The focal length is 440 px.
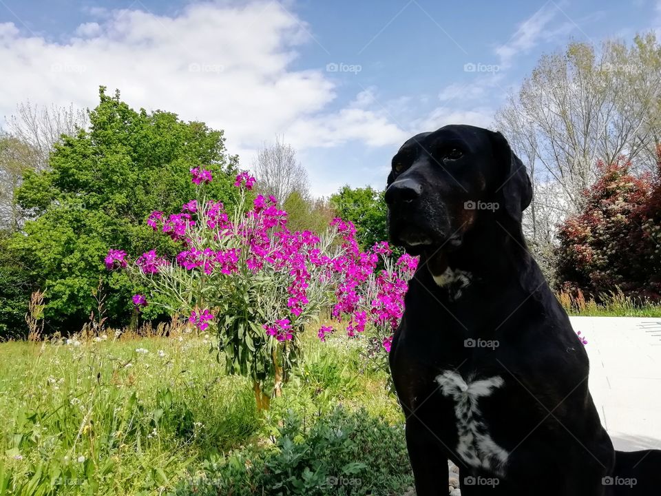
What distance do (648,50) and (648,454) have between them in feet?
81.2

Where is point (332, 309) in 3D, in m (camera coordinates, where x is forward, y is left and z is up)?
(4.93, -0.03, -0.69)

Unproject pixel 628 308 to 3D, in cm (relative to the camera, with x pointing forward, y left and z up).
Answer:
(1253, -842, -170)

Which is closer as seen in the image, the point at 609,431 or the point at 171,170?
the point at 609,431

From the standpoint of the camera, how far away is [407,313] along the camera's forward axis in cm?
173

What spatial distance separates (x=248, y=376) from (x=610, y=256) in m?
13.9

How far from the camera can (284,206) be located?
23.2m

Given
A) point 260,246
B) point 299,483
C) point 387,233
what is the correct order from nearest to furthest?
point 387,233 → point 299,483 → point 260,246

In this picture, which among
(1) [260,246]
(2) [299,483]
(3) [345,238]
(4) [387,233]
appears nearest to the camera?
(4) [387,233]

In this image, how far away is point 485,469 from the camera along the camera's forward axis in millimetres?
1592

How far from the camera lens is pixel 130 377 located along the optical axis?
177 inches

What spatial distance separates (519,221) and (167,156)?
24251 millimetres

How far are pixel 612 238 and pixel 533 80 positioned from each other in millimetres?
10152

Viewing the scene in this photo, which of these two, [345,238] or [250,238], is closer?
[250,238]

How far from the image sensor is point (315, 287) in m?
4.50

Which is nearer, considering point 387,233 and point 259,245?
point 387,233

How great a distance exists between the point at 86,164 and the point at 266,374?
19.1 meters

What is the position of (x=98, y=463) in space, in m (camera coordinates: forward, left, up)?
(2.96, 1.55, -1.44)

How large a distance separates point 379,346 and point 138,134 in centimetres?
2030

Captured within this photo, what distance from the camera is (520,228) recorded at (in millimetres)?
1627

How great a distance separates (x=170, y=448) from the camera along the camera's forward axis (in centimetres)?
348

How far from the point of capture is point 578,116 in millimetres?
20781

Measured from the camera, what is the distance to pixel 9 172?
20.3 meters
